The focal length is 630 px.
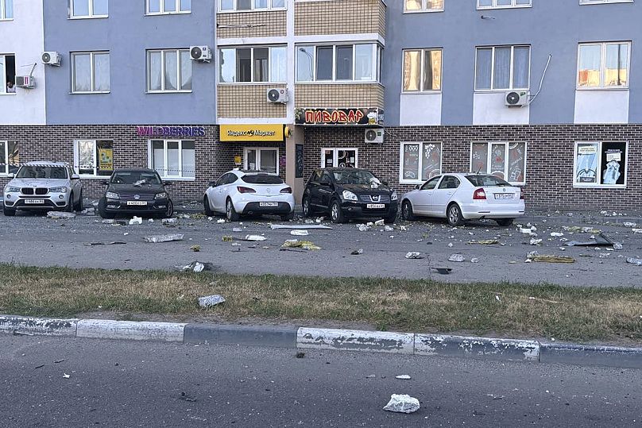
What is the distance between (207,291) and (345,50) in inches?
633

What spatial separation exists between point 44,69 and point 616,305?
23030 mm

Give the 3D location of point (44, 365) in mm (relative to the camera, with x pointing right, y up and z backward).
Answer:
(-2340, -1282, -5332)

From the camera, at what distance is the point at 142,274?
8398mm

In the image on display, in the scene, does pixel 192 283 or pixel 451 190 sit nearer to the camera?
pixel 192 283

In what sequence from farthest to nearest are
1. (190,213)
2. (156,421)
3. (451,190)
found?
1. (190,213)
2. (451,190)
3. (156,421)

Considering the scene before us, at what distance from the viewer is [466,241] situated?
13000 mm

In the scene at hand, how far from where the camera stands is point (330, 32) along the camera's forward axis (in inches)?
858

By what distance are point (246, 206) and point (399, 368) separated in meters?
11.4

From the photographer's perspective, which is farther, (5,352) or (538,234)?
(538,234)

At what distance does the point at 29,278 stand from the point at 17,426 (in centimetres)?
428

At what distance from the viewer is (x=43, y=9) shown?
78.5 ft

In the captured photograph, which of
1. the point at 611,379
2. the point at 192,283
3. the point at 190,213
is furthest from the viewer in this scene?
the point at 190,213

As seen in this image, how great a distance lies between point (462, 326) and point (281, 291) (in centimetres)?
230

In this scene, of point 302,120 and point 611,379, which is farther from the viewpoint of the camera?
point 302,120

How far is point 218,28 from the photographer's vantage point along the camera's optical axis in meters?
22.7

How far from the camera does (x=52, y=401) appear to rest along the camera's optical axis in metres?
4.55

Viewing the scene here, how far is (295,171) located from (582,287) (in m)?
15.5

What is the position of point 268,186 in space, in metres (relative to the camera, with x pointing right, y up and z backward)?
(-1.38, 0.74, -16.70)

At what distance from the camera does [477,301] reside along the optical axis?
6.96m

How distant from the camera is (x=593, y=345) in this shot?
557 centimetres

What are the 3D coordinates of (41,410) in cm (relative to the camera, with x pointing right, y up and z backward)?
(-195, -137, -439)

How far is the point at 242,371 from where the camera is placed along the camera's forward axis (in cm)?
524
